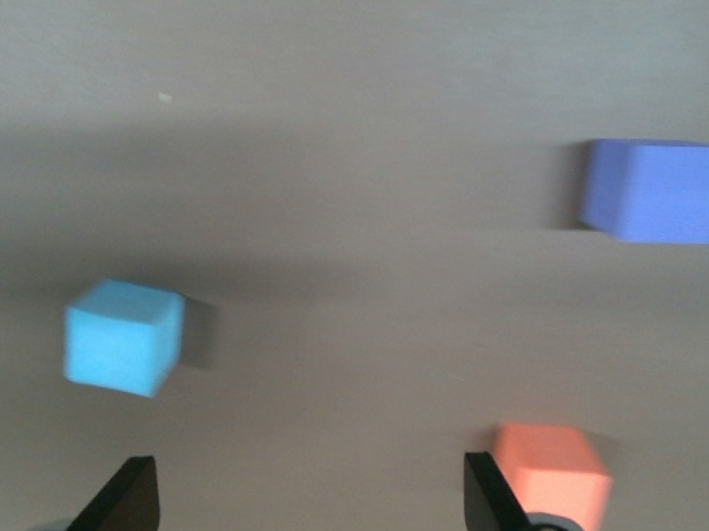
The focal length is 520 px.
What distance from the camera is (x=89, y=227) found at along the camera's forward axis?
396 mm

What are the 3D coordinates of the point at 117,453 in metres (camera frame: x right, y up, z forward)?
(-0.215, -0.171, 0.464)

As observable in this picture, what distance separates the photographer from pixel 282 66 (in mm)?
355

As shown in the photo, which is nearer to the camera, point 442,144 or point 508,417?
point 442,144

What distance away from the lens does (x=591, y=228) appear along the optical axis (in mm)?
384

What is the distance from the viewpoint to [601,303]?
0.403 m

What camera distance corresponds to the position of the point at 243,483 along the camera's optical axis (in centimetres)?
47.0

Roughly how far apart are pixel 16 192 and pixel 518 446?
438 mm

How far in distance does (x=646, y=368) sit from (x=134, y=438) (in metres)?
0.440

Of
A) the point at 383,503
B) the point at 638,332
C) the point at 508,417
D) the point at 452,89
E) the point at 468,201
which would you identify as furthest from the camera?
the point at 383,503

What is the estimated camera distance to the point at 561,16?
1.114 ft

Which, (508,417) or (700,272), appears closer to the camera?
(700,272)

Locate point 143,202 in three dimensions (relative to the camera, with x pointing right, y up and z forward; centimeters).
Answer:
(-15.9, 4.7, 38.9)

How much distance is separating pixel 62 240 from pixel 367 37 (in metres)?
0.276

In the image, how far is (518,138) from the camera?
1.197ft

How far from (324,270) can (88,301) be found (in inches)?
6.82

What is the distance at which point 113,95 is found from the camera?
0.364 meters

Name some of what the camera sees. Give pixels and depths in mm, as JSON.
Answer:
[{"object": "orange block", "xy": [556, 476], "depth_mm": 392}]
